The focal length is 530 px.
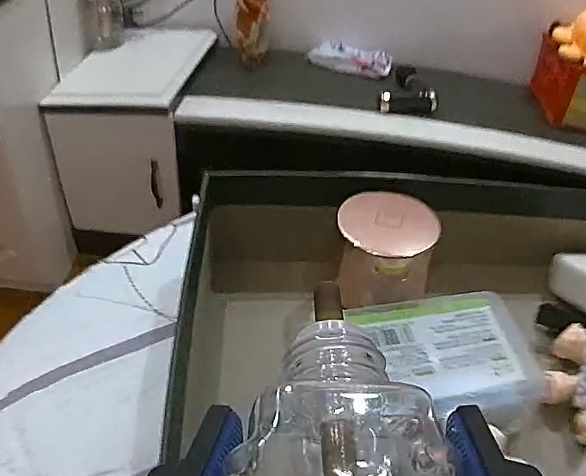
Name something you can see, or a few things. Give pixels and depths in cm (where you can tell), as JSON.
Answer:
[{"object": "striped white bedding", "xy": [41, 387], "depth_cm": 21.1}, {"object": "green label", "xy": [446, 343], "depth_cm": 20.0}, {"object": "pink-lidded jar", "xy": [388, 241], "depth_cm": 21.7}, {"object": "clear glass bottle", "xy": [346, 473]}]

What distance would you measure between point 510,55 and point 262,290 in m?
1.20

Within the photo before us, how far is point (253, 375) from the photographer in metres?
0.23

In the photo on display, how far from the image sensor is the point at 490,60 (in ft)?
4.00

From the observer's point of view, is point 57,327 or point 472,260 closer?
point 57,327

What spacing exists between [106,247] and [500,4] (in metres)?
1.13

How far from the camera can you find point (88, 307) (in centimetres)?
24.9

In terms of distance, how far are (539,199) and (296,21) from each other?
3.601ft

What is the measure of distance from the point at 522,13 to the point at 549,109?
0.26 meters

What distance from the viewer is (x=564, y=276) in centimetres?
24.8

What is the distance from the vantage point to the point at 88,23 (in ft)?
3.71

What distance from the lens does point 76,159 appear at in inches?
42.79

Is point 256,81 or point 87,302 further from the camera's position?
point 256,81

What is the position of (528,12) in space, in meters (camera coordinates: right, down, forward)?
(0.560, -0.565, 1.121)

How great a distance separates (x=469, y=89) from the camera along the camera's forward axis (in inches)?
45.95

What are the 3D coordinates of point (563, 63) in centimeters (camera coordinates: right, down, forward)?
(58.4, -40.0, 101.6)

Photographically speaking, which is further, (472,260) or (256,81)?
(256,81)

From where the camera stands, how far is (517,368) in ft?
0.63
